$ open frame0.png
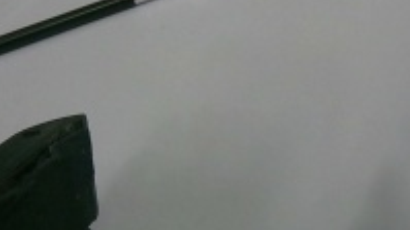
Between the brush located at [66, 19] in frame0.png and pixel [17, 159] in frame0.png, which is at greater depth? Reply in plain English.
It would be the brush located at [66, 19] in frame0.png.
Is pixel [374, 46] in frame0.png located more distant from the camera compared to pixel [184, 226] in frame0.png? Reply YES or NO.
YES.
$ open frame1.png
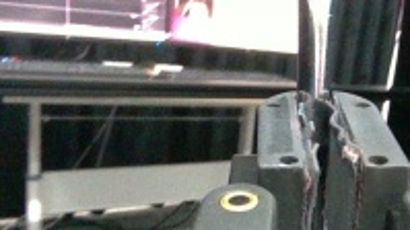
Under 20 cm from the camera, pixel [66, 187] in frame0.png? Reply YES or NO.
YES.
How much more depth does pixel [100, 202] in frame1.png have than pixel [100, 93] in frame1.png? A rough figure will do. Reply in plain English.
65 cm.
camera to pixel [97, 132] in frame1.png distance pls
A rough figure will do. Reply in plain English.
It's about 177 cm away.
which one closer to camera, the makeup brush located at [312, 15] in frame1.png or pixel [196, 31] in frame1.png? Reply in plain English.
The makeup brush located at [312, 15] in frame1.png is closest.
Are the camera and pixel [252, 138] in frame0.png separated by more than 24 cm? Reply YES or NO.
NO.
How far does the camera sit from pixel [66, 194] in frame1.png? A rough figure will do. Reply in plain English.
Close to 154 cm.
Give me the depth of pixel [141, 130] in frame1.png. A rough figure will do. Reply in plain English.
The camera is 183 cm from pixel [141, 130] in frame1.png.
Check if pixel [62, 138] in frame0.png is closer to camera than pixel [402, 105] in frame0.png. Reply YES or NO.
YES.
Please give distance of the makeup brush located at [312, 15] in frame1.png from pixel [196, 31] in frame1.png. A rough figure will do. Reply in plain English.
Estimated: 148 cm.
